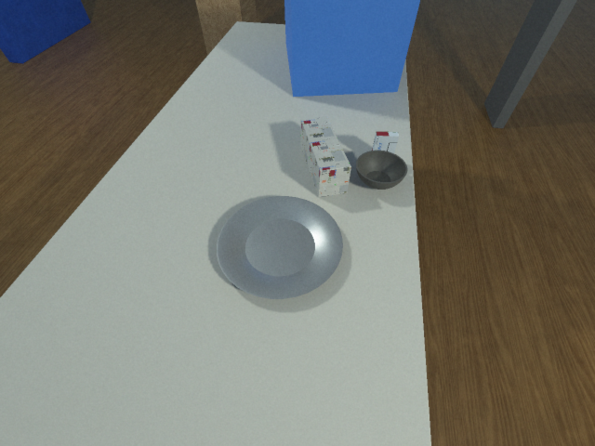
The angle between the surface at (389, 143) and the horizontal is 90 deg.
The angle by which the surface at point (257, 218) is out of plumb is 69 deg.
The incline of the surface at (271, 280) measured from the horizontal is 21 deg.
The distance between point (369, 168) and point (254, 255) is 27 centimetres.
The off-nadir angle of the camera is 39 deg.
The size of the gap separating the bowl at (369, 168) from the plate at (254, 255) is 9 centimetres.
